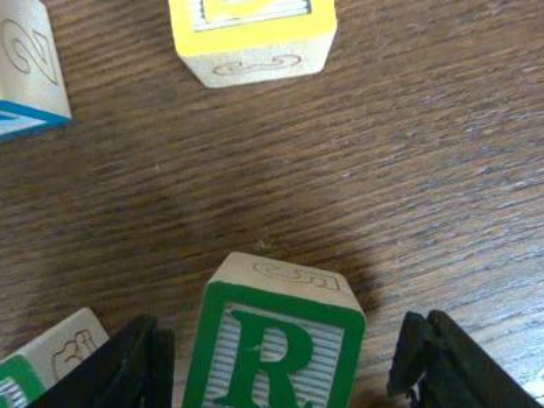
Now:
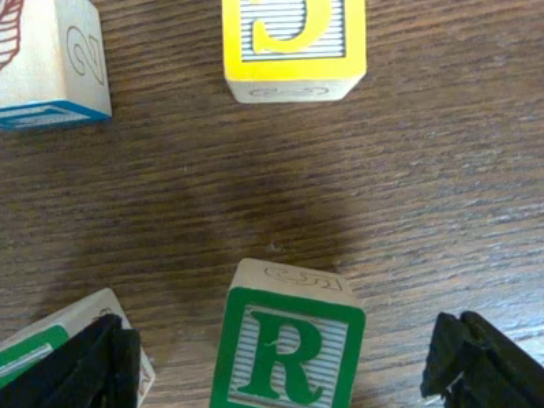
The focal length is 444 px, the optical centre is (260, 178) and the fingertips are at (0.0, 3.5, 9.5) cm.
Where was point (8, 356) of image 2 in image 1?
out of view
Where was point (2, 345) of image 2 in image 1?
out of view
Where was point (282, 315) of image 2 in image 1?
[267, 316]
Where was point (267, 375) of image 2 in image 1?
[249, 385]
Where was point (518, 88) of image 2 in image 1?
[519, 35]
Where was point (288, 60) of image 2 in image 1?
[246, 25]
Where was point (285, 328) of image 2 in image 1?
[271, 331]
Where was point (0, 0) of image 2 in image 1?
out of view
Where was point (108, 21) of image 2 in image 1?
[58, 16]
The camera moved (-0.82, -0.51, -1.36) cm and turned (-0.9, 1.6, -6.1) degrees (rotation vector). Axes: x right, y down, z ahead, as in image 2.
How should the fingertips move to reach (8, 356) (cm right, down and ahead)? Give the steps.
In image 1: out of view, so can't triangulate
Estimated depth ≈ 10.0 cm
Right of the camera = (x − centre x) × depth / focal length = (8 − 260) × 10.0 / 444 = -5.7 cm
Down from the camera = (y − centre y) × depth / focal length = (356 − 178) × 10.0 / 444 = 4.0 cm
From the fingertips = (right, down, depth) − fingertips = (-5.7, 4.0, 10.0) − (0.0, 3.5, 9.5) = (-5.7, 0.5, 0.5) cm
Between the fingers? no
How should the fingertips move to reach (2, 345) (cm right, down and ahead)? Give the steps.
In image 1: out of view, so can't triangulate
Estimated depth ≈ 10.6 cm
Right of the camera = (x − centre x) × depth / focal length = (2 − 260) × 10.6 / 444 = -6.2 cm
Down from the camera = (y − centre y) × depth / focal length = (345 − 178) × 10.6 / 444 = 4.0 cm
From the fingertips = (right, down, depth) − fingertips = (-6.2, 4.0, 10.6) − (0.0, 3.5, 9.5) = (-6.2, 0.5, 1.1) cm
Between the fingers? no
